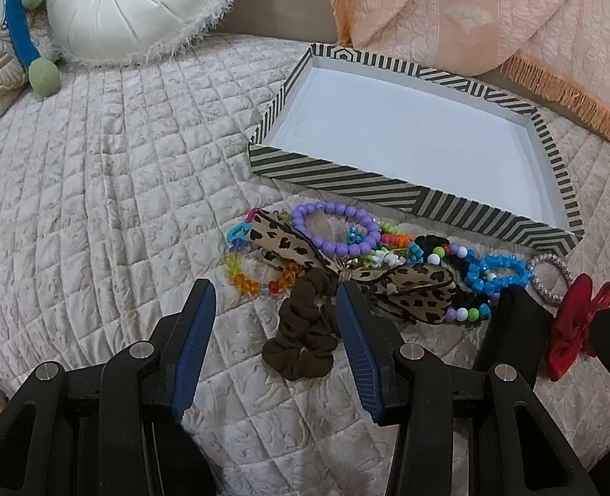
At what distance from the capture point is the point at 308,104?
0.350 metres

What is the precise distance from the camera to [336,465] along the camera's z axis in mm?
172

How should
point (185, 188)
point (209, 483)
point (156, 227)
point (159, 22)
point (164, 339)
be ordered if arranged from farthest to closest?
point (159, 22) → point (185, 188) → point (156, 227) → point (209, 483) → point (164, 339)

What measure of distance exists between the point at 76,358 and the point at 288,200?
221mm

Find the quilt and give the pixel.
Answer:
(92,182)

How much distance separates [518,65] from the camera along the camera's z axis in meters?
0.383

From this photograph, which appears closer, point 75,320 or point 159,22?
point 75,320

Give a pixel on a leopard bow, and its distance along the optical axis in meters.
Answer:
(410, 287), 0.193 meters

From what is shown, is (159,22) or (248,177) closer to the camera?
(248,177)

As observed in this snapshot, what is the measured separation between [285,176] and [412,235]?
12.0 centimetres

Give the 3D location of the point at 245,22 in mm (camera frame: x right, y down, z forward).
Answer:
(-103, -415, 499)

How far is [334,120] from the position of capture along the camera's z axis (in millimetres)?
335

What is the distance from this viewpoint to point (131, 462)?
46 mm

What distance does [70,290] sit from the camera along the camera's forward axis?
215 mm

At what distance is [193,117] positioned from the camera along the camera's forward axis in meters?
0.338

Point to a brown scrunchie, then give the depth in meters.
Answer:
(305, 336), 0.192 meters

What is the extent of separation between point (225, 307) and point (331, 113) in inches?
9.51

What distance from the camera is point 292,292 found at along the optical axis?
204mm

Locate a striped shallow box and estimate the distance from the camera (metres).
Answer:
(389, 189), 0.254 metres

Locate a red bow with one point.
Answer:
[571,327]

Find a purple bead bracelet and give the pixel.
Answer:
[335,224]

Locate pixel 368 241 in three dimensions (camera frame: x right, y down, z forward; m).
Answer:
(0.046, -0.004, 0.236)

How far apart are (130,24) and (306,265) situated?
0.434 metres
